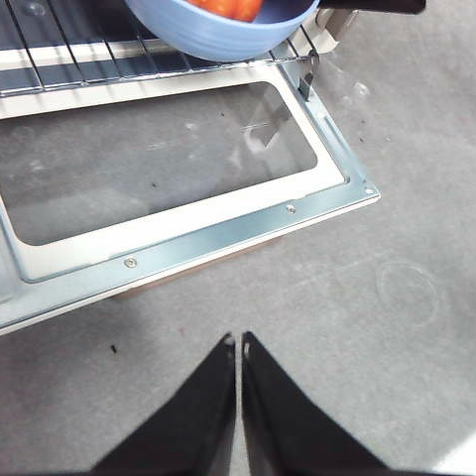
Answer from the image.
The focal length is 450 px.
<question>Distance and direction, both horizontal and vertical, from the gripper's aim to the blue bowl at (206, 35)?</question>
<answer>Adjust 2.0cm to the left and 8.9cm up.</answer>
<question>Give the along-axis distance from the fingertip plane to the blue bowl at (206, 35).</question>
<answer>17.1cm.</answer>
